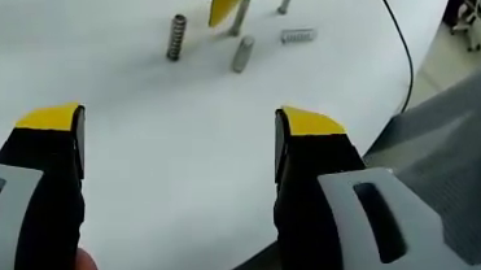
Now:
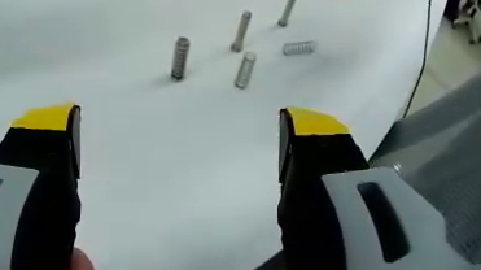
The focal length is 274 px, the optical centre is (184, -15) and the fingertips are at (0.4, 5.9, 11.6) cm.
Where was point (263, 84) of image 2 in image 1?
[260, 70]
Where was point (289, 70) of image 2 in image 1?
[287, 57]
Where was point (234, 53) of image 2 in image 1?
[231, 37]
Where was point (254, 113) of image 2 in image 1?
[251, 99]
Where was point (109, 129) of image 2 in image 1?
[102, 108]
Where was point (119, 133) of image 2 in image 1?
[113, 112]
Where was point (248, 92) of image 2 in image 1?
[244, 77]
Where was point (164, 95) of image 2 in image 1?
[159, 76]
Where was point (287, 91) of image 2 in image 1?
[284, 79]
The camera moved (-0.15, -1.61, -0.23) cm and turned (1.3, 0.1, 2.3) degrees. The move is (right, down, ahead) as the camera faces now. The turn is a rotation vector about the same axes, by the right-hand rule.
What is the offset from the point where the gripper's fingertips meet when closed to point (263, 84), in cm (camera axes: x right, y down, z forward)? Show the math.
Same point in image 1: (260, 70)
Lens distortion: too large to triangulate
Depth by eye ≈ 30.3 cm
Right of the camera ≈ 9.4 cm
Down from the camera ≈ 11.8 cm
From the fingertips = (right, down, depth) - fingertips = (9.4, 11.8, 30.3) - (0.4, 5.9, 11.6) = (9.0, 5.9, 18.7) cm
Would the fingertips close on that exact spot? no
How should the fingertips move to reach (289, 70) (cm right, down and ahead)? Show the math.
Same point in image 1: (287, 57)
Lens distortion: too large to triangulate
Depth by eye ≈ 32.5 cm
Right of the camera ≈ 13.6 cm
Down from the camera ≈ 11.1 cm
From the fingertips = (right, down, depth) - fingertips = (13.6, 11.1, 32.5) - (0.4, 5.9, 11.6) = (13.2, 5.2, 20.9) cm
Would the fingertips close on that exact spot? no
